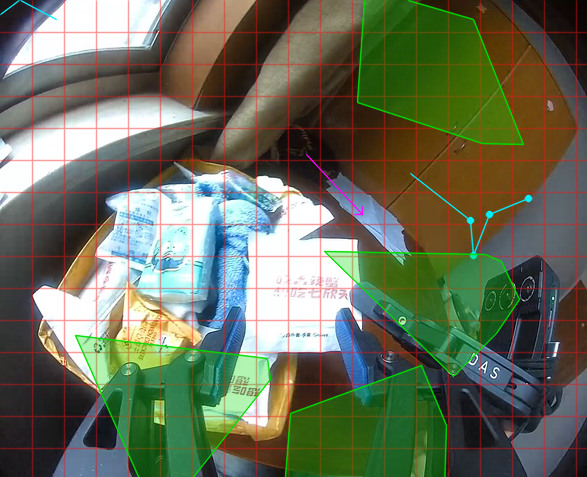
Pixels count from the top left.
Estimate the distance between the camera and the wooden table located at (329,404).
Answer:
Close to 20.8 cm.
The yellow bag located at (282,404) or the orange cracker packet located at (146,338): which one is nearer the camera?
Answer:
Closer: the orange cracker packet
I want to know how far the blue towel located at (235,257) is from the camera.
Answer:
Depth: 16.5 cm.
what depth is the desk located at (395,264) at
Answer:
Depth: 54.3 cm.
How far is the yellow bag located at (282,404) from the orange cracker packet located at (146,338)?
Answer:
My estimate is 10.1 cm.
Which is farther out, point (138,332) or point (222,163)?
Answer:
Point (222,163) is further.
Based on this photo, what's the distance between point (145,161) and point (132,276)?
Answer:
They're about 15.7 cm apart.
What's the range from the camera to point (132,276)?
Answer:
Somewhere near 14.7 cm.
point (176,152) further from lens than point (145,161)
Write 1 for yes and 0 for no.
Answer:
1
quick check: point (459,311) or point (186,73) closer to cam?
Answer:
Point (186,73), by the look of it.
